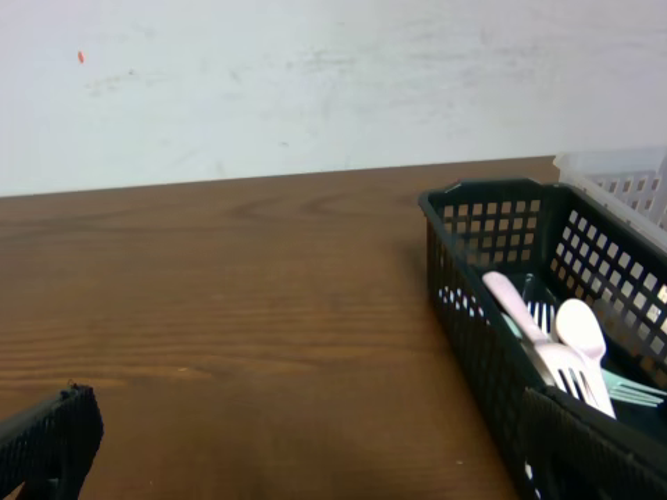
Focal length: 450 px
How much farther than the point at (530, 411) is the point at (113, 442) from the camera (metres)? No need to be exact. -> Approximately 0.18 m.
Are the camera and the point at (249, 424) less than 0.1 m apart? Return a boolean. -> False
Next: depth of the point at (152, 84) minus depth of the point at (325, 314). Report lengths in metres. No need to be exact. -> Approximately 0.16 m.
How far is the point at (557, 195) from me, looking through this camera (metres)? No need to be exact. -> Approximately 0.37 m.
Estimate the distance from the camera to the point at (569, 136). Report lengths in metres. No need to be exact. -> Approximately 0.64 m.
